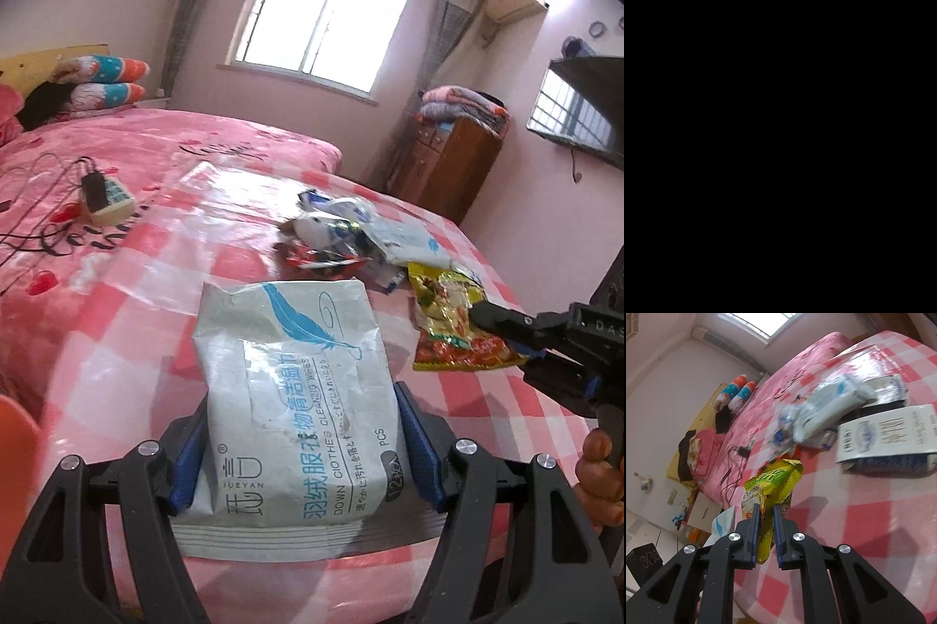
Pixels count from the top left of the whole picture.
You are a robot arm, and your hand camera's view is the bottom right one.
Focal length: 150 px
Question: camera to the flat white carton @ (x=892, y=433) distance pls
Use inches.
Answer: 4.6

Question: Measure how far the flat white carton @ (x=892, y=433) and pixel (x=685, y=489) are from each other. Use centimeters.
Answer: 241.7

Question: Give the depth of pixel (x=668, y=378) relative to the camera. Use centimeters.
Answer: 167.3

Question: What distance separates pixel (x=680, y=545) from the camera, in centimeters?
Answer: 148.4

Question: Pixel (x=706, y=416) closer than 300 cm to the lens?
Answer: Yes

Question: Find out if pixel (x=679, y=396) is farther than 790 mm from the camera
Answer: Yes

